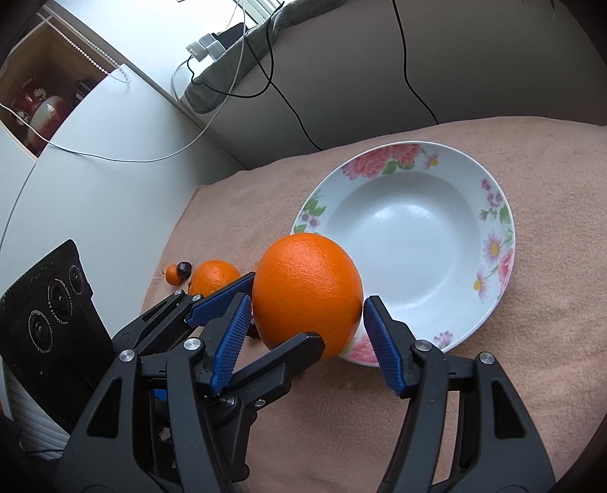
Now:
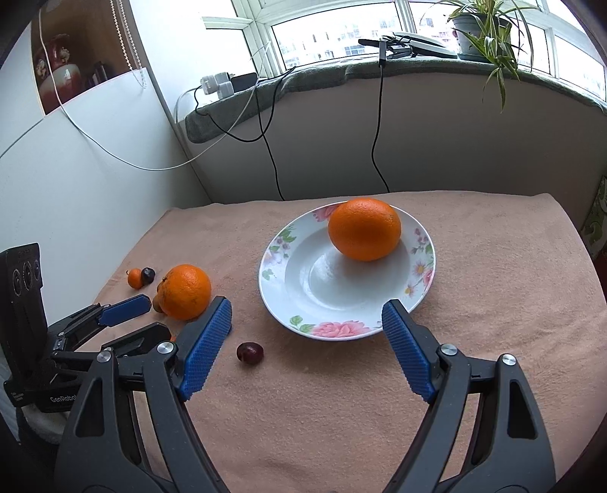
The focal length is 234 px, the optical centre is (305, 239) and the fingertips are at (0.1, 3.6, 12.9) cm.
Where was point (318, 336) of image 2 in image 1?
[357, 359]
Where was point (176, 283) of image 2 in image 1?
[199, 289]
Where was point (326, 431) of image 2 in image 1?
[367, 454]
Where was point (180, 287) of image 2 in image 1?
[203, 292]
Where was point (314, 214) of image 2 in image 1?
[344, 171]
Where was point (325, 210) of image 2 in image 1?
[356, 163]
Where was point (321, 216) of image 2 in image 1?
[353, 172]
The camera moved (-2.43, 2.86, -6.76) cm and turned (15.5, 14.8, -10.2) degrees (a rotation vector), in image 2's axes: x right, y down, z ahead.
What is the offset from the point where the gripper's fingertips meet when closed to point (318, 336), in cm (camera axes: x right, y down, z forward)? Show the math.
Same point in image 1: (357, 359)
Lens distortion: significant, but it mostly cancels in the depth
With the camera's turn undone = (357, 359) rotated by (-15.5, -14.8, 10.2) degrees = (267, 455)
Shift in y = 455 − 336 = 119 px
Pixels from centre = 455 − 239 = 216 px
Depth = (focal length × move down − pixels from centre × move ahead) ÷ shift = (234 × 2.86 − 216 × (-6.76)) ÷ 119 = (669.24 − (-1460.16)) ÷ 119 = 2129.4 ÷ 119 = 17.9 cm
Right of the camera ≈ 1.1 cm
Down from the camera ≈ 7.9 cm
Offset = (right, down, depth) − fingertips = (1.1, 7.9, 17.9) − (0.1, 3.6, 12.9) = (1.0, 4.3, 5.0) cm
Is that point where the fingertips would close? no
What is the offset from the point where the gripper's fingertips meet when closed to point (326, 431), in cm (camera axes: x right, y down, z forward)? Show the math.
Same point in image 1: (367, 454)
Lens distortion: too large to triangulate
Estimated depth ≈ 13.2 cm
Right of the camera ≈ 1.6 cm
Down from the camera ≈ 14.5 cm
Offset = (right, down, depth) − fingertips = (1.6, 14.5, 13.2) − (0.1, 3.6, 12.9) = (1.5, 10.9, 0.3) cm
Is that point where the fingertips would close? no
